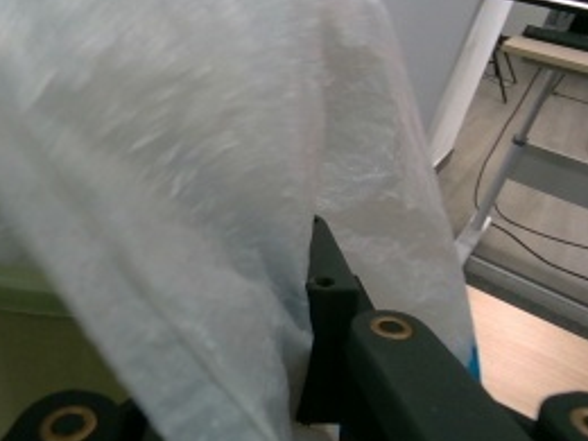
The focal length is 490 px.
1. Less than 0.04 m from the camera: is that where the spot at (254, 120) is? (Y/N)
N
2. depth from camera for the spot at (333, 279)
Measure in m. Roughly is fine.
Its depth is about 0.08 m.
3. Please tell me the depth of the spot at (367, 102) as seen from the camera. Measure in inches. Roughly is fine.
About 6 in from the camera.
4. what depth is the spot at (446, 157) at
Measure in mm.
Maybe 2430 mm.
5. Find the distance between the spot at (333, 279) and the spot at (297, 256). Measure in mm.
approx 9 mm
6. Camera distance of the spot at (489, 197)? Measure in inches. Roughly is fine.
About 73 in.
